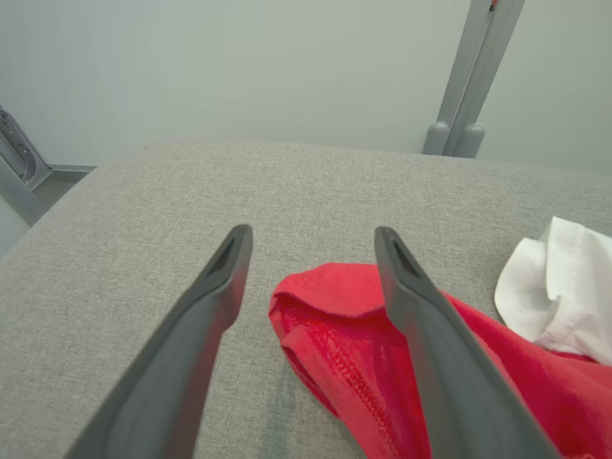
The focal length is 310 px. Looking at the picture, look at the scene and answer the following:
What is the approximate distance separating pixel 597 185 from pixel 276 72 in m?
0.499

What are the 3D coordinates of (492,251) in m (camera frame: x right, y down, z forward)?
(0.136, 0.016, 0.227)

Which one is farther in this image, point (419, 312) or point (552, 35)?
point (552, 35)

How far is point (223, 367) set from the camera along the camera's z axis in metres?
0.180

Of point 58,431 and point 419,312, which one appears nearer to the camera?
point 419,312

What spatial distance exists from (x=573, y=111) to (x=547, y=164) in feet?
0.382

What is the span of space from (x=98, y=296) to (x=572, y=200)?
0.395 meters

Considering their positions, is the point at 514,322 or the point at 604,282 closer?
the point at 604,282

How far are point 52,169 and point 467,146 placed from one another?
1.071 m

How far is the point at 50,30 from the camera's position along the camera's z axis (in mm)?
558

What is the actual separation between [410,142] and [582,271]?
0.506 metres

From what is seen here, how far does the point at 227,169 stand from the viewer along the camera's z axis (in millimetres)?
311

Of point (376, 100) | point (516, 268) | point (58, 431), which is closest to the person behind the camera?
point (58, 431)

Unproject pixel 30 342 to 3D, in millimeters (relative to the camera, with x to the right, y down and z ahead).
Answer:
(-179, 73, 195)

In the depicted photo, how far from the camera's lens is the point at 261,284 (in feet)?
0.702

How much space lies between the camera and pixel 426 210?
0.852ft

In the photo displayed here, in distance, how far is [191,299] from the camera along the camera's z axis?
0.248 ft

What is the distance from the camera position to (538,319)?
0.186 meters

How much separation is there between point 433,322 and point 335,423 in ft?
0.389

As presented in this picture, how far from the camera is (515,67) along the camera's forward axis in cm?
50.1

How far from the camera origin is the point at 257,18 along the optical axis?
1.649 ft

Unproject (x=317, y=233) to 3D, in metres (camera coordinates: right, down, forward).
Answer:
(0.009, 0.003, 0.243)

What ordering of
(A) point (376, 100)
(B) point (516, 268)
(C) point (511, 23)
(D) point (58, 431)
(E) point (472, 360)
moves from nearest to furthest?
(E) point (472, 360) → (D) point (58, 431) → (B) point (516, 268) → (C) point (511, 23) → (A) point (376, 100)
